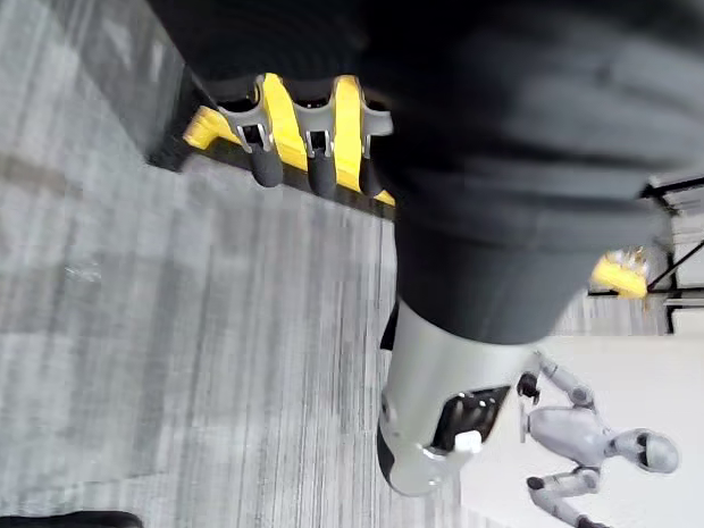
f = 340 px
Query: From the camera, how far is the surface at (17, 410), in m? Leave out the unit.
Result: 0.420
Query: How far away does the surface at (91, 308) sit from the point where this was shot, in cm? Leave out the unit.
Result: 48.0
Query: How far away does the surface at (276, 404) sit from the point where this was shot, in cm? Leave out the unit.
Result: 62.0
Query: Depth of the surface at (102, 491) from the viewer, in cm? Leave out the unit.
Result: 45.5
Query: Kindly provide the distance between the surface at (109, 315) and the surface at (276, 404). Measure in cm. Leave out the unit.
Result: 30.3
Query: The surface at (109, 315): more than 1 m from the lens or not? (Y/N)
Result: N
